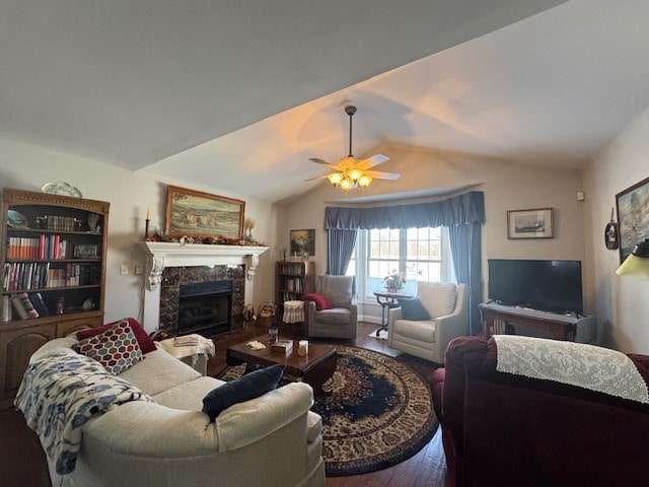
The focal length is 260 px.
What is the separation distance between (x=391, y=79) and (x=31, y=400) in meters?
3.24

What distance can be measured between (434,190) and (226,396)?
4.06 m

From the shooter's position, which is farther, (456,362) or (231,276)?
(231,276)

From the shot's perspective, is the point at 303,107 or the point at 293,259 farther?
the point at 293,259

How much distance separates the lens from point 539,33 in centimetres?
149

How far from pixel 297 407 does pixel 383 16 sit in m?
1.81

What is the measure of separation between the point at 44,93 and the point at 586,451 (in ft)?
11.2

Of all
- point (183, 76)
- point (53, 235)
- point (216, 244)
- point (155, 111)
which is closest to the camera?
point (183, 76)

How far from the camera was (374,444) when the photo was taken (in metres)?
1.88

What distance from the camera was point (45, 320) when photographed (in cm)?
243

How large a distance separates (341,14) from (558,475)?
83.9 inches

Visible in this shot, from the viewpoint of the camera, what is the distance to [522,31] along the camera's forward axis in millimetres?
1509

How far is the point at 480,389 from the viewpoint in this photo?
3.83 ft

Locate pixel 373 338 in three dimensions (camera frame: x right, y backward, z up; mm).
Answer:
(795, -4250, -1533)

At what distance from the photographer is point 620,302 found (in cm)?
240

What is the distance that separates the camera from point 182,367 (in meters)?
2.07

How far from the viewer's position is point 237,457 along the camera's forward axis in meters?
1.01

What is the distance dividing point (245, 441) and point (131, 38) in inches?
74.4

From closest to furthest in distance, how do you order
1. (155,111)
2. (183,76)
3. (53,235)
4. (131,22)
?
(131,22)
(183,76)
(155,111)
(53,235)

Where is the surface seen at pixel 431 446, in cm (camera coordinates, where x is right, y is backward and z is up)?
(77, -189, -146)

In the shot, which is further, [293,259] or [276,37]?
[293,259]

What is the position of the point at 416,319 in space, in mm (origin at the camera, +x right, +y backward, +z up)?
(1279, -3662, -1053)

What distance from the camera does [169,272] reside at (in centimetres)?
375
